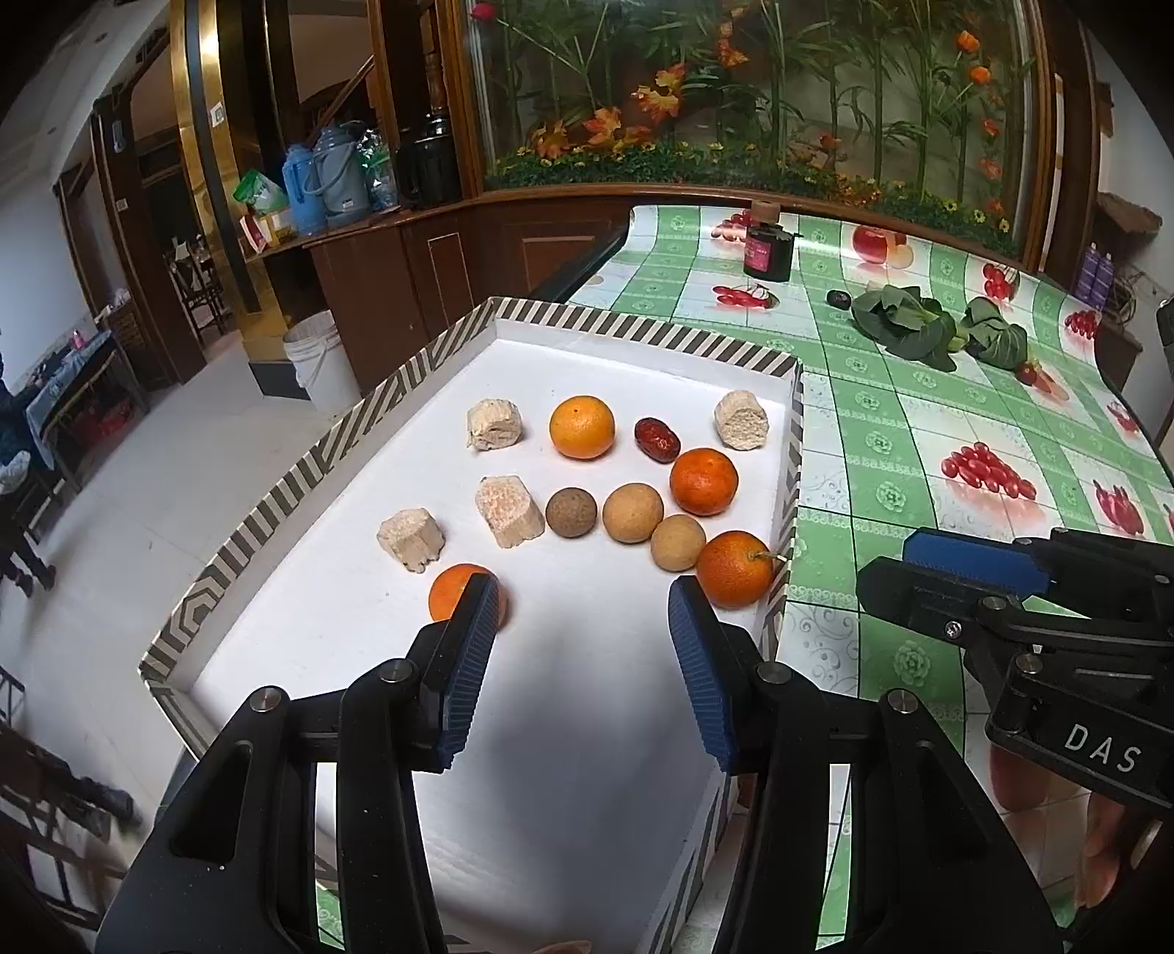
* **the small brown round fruit at <633, 508> vs the brighter orange at <580, 422> nearer:** The small brown round fruit
* **estimated width of the small brown round fruit at <633, 508>:** 0.026 meters
* **the brighter orange at <580, 422> - width:** 0.034 meters
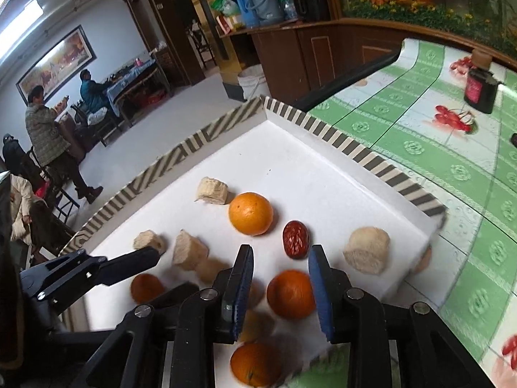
* **estimated width of the wrinkled red date:** 0.019 meters
* **the orange at <250, 210> - width:** 0.033 meters
